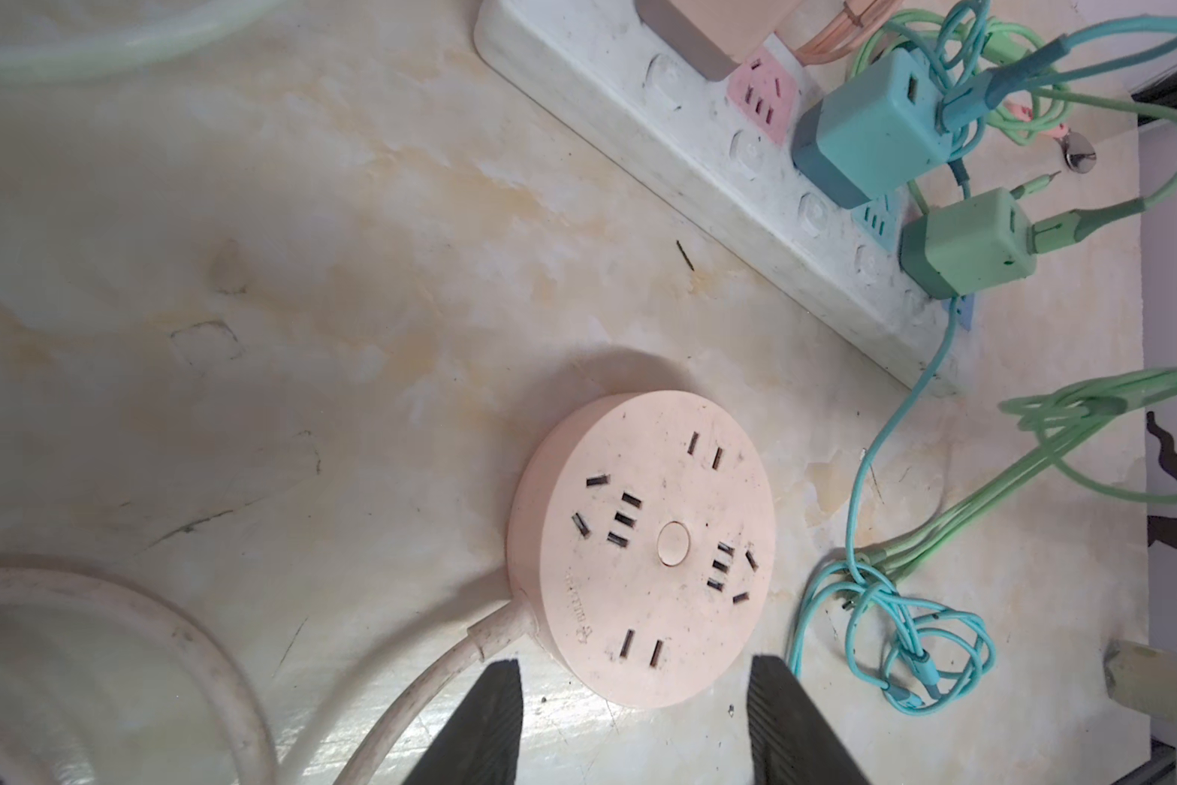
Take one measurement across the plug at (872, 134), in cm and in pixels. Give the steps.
True size ≈ 4.5 cm
Edges: (840, 85), (905, 183)
Apparent size = sqrt((905 - 840)^2 + (183 - 85)^2) = 118 px
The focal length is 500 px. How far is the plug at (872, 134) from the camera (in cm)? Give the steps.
Depth = focal length * true size / apparent size = 500 * 4.5 / 118 = 19.1 cm
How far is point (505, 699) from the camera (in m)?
0.086
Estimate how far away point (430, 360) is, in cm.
16.1
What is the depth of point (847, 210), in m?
0.235
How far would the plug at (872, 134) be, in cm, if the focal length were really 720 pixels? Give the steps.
Depth = focal length * true size / apparent size = 720 * 4.5 / 118 = 27.5 cm
